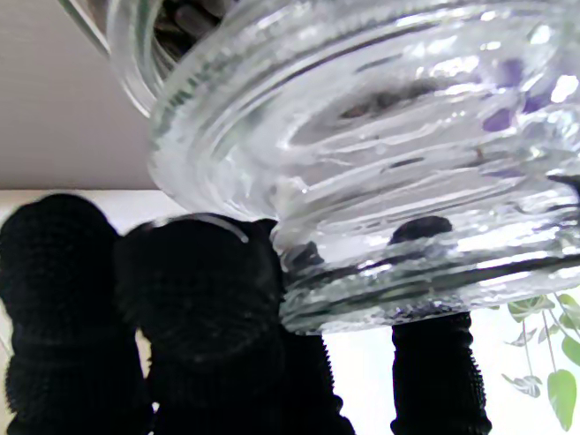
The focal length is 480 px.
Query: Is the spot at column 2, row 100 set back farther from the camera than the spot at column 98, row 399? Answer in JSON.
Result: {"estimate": true}
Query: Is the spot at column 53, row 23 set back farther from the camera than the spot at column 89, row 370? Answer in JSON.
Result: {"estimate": true}
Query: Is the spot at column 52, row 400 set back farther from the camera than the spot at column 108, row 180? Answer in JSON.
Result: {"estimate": false}
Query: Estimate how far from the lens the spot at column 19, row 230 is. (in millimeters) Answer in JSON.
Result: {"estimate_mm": 77}
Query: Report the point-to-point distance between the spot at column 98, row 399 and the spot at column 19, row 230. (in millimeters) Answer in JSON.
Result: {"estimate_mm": 33}
